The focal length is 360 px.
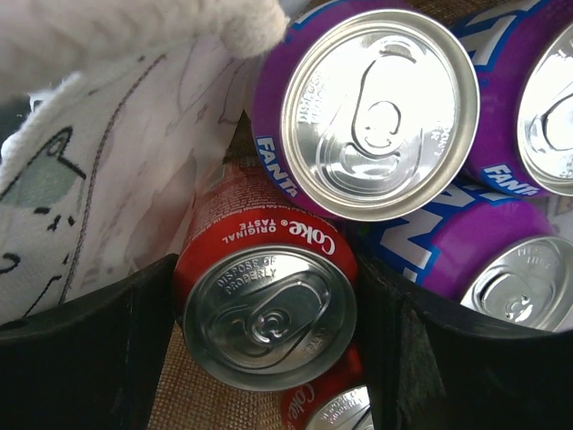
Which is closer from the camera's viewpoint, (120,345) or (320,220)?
(120,345)

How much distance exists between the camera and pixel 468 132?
0.10 metres

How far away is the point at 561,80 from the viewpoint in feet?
0.32

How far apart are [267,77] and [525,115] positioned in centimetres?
7.2

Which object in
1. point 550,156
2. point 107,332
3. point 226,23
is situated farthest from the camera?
point 550,156

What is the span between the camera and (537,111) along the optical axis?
0.10 meters

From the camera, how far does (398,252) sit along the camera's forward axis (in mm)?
114

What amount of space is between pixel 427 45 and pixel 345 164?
0.04m

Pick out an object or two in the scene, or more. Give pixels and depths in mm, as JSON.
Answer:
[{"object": "red Coke can", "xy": [266, 312], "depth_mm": 107}]

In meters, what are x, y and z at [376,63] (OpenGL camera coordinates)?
(0.022, 0.037, -0.088)

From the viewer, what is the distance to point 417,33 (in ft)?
0.29

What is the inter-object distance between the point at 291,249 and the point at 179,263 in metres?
0.04

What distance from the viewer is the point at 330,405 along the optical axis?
12.5 cm

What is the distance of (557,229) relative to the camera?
12.8 cm

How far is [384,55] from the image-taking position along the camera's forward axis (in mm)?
88

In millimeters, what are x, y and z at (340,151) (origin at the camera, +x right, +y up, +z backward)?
(14, 17, -94)

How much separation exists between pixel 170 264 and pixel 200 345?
3.6 centimetres

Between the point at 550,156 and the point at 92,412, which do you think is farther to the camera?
the point at 550,156
